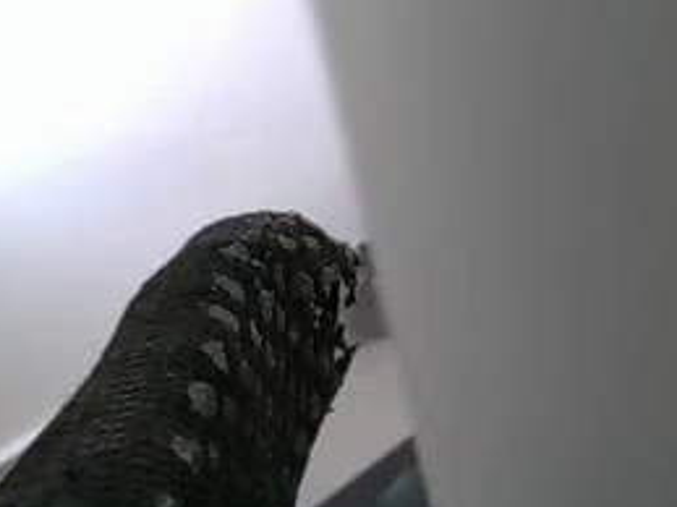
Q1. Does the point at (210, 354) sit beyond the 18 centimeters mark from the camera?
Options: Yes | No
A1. No

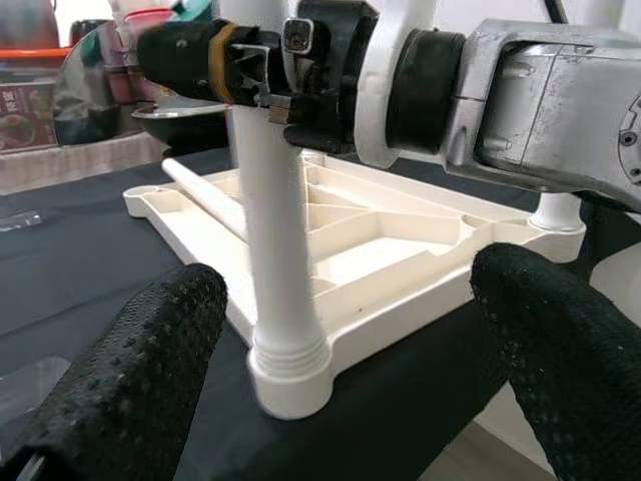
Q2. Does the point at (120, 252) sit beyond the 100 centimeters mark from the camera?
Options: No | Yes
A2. No

